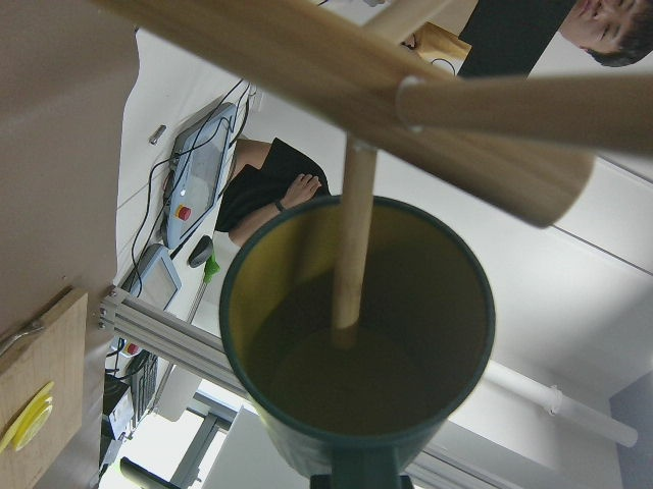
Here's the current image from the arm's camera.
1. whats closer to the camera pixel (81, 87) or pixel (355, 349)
Pixel (355, 349).
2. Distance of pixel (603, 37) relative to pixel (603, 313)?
Approximately 1.92 m.
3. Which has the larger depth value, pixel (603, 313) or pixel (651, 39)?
Pixel (603, 313).
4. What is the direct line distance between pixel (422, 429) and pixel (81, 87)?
Approximately 0.40 m.
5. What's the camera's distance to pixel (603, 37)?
Approximately 1.18 m.
